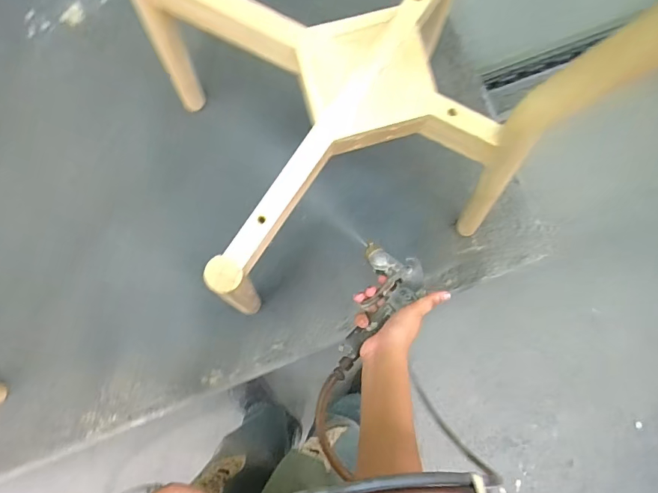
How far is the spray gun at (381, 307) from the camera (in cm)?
60.5
